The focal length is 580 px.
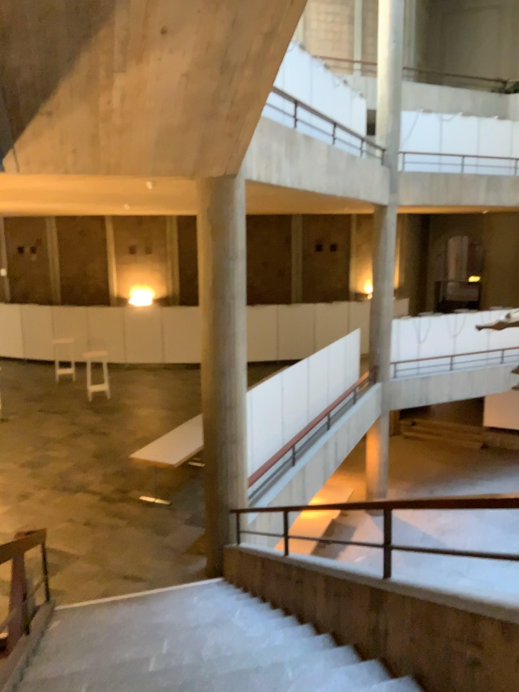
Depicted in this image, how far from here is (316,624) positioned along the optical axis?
3777 millimetres

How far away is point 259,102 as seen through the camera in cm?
488

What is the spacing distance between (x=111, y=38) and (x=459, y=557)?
4060 millimetres

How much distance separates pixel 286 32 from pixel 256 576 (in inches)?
173

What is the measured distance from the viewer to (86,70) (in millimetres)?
4457

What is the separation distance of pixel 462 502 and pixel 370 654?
1359 millimetres

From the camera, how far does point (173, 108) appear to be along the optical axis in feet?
15.8

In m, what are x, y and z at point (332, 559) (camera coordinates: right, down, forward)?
(0.50, 1.50, 3.91)

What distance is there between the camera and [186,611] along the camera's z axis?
4.53 metres

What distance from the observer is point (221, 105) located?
482cm

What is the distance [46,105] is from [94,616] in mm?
4167

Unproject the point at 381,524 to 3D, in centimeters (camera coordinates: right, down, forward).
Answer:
(69, 104, 325)

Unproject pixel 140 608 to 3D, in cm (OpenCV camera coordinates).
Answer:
(-97, 223, 478)

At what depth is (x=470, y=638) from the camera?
2.26 m

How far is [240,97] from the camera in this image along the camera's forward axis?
15.7 ft

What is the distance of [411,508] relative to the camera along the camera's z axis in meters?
2.57
